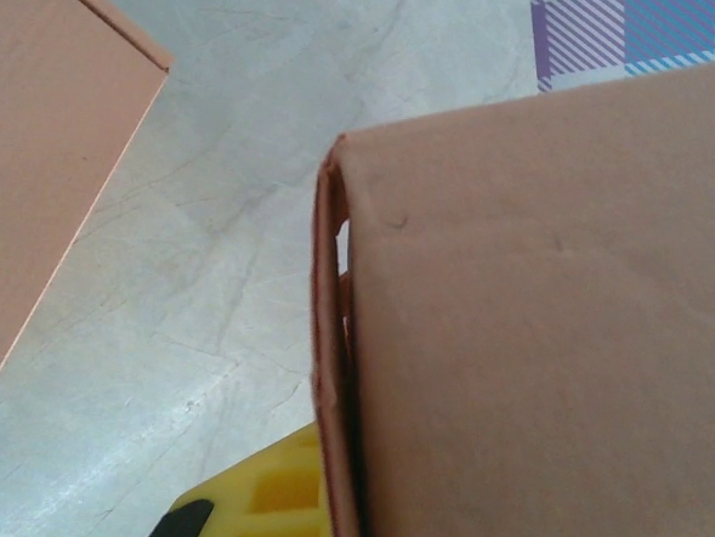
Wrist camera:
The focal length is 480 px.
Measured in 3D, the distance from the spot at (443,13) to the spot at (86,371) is 38.2 centimeters.
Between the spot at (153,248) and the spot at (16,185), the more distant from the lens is the spot at (153,248).
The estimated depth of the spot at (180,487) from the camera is 27.0 centimeters.
